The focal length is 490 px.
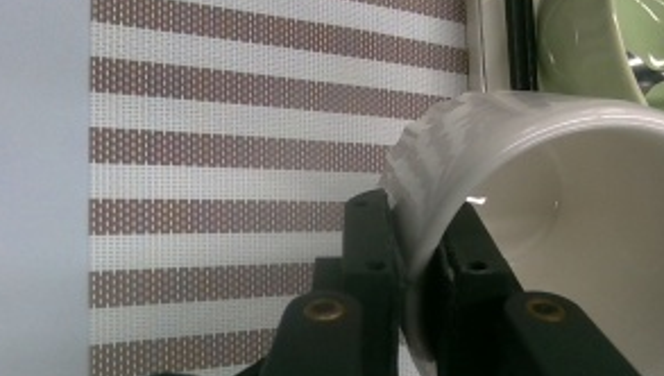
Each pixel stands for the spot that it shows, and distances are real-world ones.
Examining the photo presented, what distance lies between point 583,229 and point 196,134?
13.4 centimetres

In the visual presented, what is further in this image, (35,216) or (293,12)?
(293,12)

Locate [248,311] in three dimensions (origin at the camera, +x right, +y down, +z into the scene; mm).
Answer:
(-29, 43, 172)

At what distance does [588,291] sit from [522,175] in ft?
0.14

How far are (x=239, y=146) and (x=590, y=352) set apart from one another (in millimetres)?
137

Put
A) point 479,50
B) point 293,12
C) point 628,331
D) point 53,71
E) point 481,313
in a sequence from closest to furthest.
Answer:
point 481,313
point 628,331
point 53,71
point 293,12
point 479,50

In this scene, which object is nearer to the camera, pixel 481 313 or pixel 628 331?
pixel 481 313

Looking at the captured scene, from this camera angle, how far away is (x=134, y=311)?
160mm

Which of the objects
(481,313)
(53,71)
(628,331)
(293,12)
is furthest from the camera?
(293,12)

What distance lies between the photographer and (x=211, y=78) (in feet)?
0.57

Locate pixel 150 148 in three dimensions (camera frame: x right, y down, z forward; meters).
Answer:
(-0.059, -0.013, 0.165)

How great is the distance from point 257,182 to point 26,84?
0.08 meters

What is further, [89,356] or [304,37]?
[304,37]

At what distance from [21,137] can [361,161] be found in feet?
0.37

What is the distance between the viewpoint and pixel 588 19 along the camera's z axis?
16.3 cm

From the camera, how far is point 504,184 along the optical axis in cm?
16.1

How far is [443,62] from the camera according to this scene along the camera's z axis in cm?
20.9

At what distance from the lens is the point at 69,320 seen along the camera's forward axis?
0.503 feet

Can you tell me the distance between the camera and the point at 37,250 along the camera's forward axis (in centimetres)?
15.2

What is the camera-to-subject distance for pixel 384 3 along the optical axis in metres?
0.20

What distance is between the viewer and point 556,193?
0.16m

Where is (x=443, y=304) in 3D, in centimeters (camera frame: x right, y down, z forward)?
(1.9, 2.0, 8.1)

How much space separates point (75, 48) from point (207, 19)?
0.04 m
